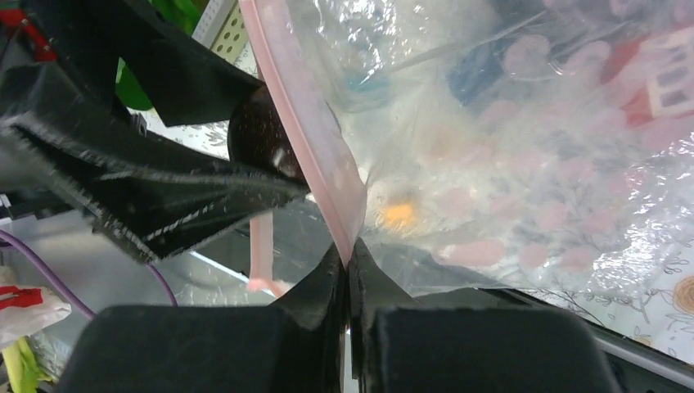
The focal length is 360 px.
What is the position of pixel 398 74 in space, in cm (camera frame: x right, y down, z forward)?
(4.6, -11.9, 33.6)

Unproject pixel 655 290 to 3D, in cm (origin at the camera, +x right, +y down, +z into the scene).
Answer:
(27.2, 8.0, 31.1)

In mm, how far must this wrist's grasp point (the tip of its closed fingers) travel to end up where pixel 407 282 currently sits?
261

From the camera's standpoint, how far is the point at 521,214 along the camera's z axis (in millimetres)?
332

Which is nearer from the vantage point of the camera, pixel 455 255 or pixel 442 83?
pixel 442 83

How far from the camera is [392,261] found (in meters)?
0.391

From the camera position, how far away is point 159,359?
3.1cm

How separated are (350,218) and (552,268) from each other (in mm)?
284

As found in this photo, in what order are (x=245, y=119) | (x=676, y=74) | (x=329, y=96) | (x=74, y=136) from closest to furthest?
(x=74, y=136) → (x=245, y=119) → (x=676, y=74) → (x=329, y=96)

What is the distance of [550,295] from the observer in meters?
0.344

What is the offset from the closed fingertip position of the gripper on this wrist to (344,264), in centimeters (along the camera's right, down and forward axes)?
(-0.1, 0.2, -3.6)

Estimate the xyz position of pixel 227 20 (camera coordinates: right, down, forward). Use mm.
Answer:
(-111, -162, 317)

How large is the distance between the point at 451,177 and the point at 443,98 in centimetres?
7.5

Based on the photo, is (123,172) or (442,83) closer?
(123,172)

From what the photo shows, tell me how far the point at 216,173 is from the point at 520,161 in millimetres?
272

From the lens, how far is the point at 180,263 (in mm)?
503

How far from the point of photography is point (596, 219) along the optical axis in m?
0.312

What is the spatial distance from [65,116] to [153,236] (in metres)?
0.071

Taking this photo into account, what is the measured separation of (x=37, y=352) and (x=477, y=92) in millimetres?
949

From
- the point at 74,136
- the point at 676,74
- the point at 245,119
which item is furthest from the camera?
the point at 676,74

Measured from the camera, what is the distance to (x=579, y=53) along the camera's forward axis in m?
0.283

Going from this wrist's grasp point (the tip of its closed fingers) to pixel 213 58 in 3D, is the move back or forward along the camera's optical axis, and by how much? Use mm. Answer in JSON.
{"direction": "forward", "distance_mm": 40}

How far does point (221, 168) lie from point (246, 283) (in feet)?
1.113

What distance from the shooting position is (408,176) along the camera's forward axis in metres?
0.359

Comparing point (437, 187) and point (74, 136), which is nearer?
point (74, 136)

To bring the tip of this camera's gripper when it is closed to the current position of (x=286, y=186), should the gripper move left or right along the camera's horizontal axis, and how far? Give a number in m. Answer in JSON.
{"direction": "left", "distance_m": 0.032}

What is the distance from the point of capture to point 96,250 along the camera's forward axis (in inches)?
22.12
